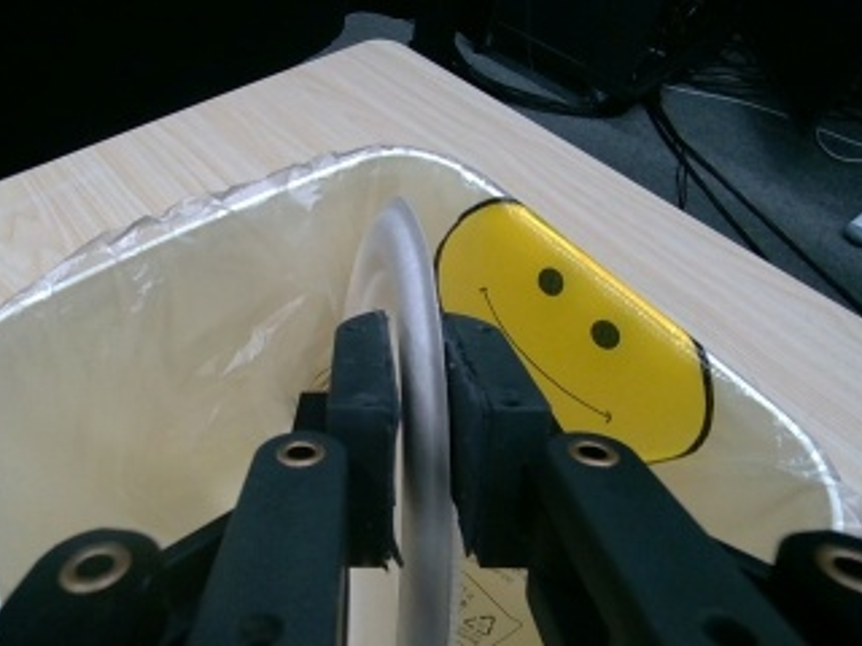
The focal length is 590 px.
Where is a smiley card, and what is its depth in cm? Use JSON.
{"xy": [615, 364], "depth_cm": 15.9}
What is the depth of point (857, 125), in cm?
166.7
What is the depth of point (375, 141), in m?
0.437
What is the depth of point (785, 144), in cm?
158.1
